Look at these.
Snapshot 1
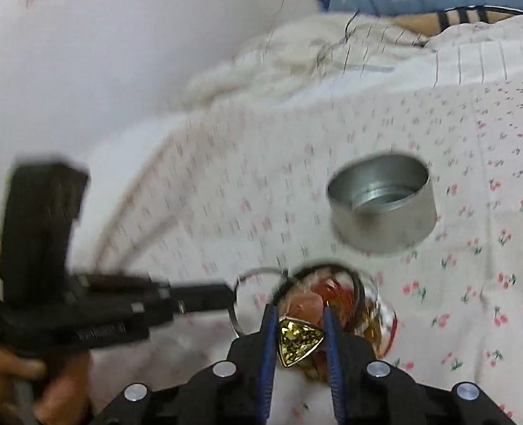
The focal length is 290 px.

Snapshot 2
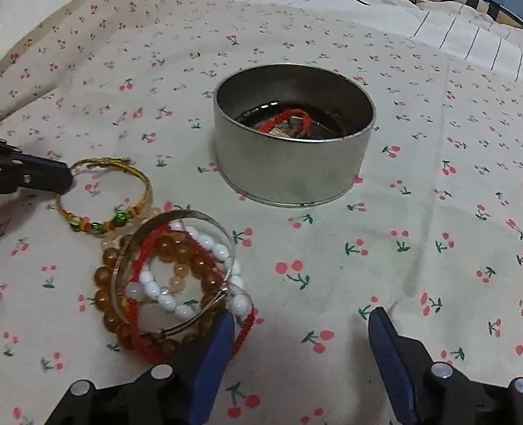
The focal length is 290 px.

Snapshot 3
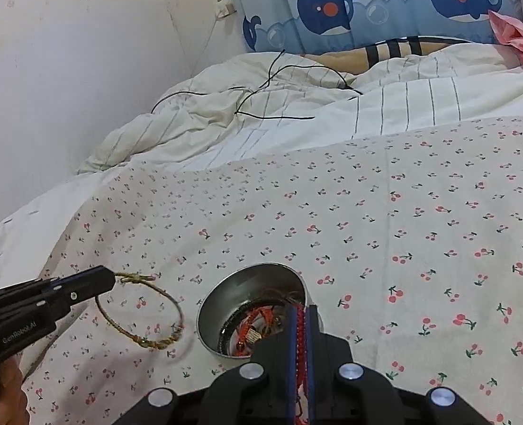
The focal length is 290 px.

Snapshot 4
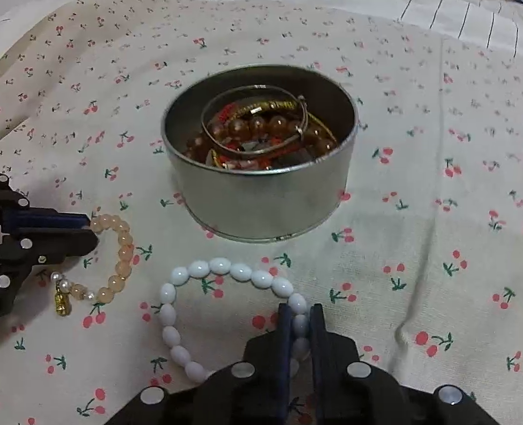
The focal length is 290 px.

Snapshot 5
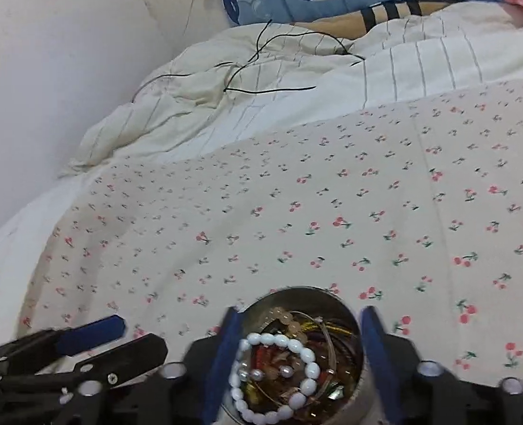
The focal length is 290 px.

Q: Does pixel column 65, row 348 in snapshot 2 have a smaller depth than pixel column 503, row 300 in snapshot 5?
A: yes
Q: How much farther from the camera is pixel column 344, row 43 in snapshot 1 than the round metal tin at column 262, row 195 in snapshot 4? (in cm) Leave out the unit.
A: 70.6
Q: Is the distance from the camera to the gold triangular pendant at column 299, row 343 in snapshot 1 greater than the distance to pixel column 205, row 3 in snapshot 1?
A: no
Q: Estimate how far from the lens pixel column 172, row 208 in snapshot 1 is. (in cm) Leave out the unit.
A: 48.8
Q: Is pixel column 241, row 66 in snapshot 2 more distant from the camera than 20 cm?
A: yes
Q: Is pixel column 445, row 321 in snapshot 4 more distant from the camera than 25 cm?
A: no
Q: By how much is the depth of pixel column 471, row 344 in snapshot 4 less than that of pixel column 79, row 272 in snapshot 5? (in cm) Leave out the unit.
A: 29.9
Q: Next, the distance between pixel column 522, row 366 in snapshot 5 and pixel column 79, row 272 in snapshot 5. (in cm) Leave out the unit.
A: 52.9
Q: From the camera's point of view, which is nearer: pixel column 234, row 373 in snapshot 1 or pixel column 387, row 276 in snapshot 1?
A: pixel column 234, row 373 in snapshot 1
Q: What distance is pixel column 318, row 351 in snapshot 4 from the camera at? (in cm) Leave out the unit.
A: 8.2
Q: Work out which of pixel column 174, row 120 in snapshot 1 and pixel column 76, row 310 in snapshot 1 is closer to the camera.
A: pixel column 76, row 310 in snapshot 1
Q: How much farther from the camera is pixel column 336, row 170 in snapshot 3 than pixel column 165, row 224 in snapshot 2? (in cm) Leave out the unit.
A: 27.6
